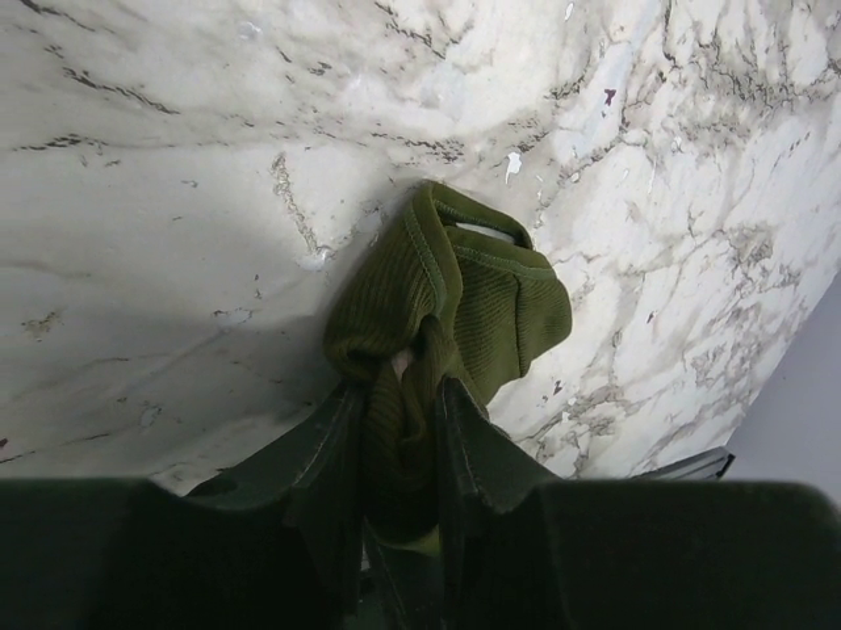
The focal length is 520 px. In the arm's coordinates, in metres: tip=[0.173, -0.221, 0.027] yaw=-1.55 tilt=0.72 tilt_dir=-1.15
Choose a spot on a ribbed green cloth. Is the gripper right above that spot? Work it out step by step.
Ribbed green cloth: at (477, 302)
Where the gripper would land: (368, 357)
Gap right in the picture ≈ 0.028 m
Gap up in the picture ≈ 0.018 m
Picture right, in the arm's axes = (cos(yaw), sin(yaw)) = (cos(-1.55), sin(-1.55)) = (0.021, -1.000)
Picture up, in the arm's axes = (-sin(yaw), cos(yaw)) = (1.000, 0.021)
Move = gap right · picture right + gap up · picture up = 0.028 · (0.021, -1.000) + 0.018 · (1.000, 0.021) = (0.019, -0.028) m
New position = tip + move = (0.173, -0.221) + (0.019, -0.028) = (0.192, -0.249) m
Length of the move = √(0.019² + (-0.028)²) = 0.034 m
Lined up (within 0.02 m)? 0.034 ≥ 0.02, so no
